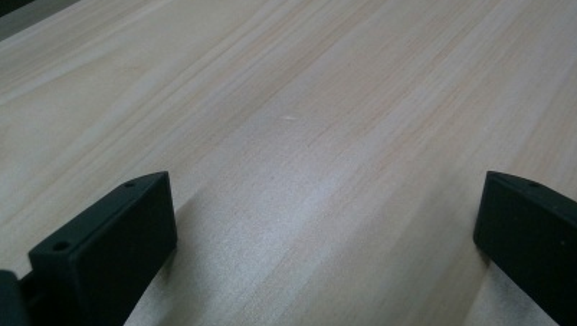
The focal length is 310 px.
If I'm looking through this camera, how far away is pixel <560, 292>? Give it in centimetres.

Somewhere near 6.6 centimetres.

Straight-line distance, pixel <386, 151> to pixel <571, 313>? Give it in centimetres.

Estimated: 8.1 centimetres.

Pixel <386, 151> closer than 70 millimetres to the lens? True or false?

False

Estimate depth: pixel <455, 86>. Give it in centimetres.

I'd estimate 14.9 centimetres.

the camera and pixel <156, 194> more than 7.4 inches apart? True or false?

False

